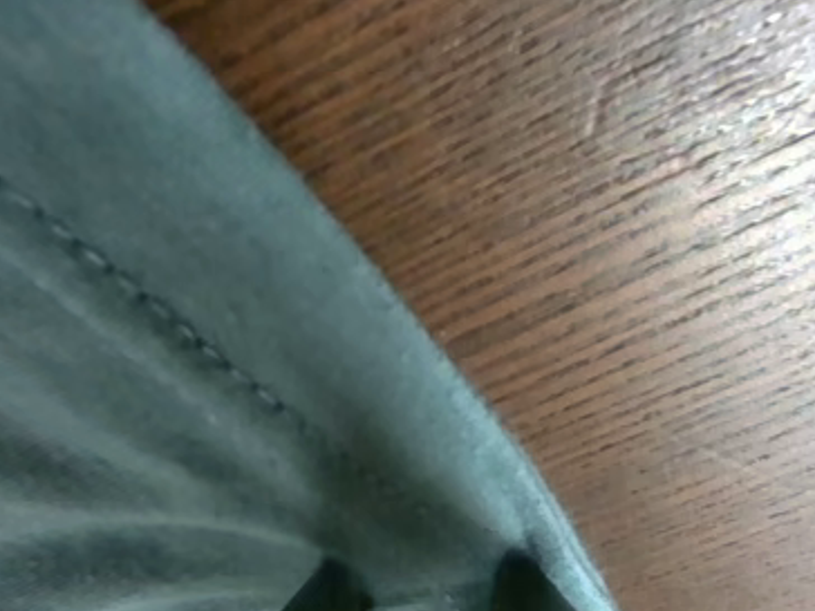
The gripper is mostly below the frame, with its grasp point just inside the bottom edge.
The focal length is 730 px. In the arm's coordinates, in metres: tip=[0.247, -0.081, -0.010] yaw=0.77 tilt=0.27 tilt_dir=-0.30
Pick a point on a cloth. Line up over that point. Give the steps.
Cloth: at (88, 395)
Going straight down, the gripper lands at: (421, 590)
Gap right in the image ≈ -0.033 m
Gap up in the image ≈ 0.036 m
Image right, in the arm's axes = (cos(yaw), sin(yaw)) = (cos(0.77), sin(0.77)) = (0.718, 0.696)
Image up, in the arm's axes = (-sin(yaw), cos(yaw)) = (-0.696, 0.718)
Move = gap right × image right + gap up × image up = -0.033 × (0.718, 0.696) + 0.036 × (-0.696, 0.718) = (-0.049, 0.003) m
Target = tip + move = (0.247, -0.081) + (-0.049, 0.003) = (0.198, -0.078) m
Length of the move = √((-0.049)² + 0.003²) = 0.049 m
Lined up to begin with (within 0.02 m)? 0.049 ≥ 0.02, so no
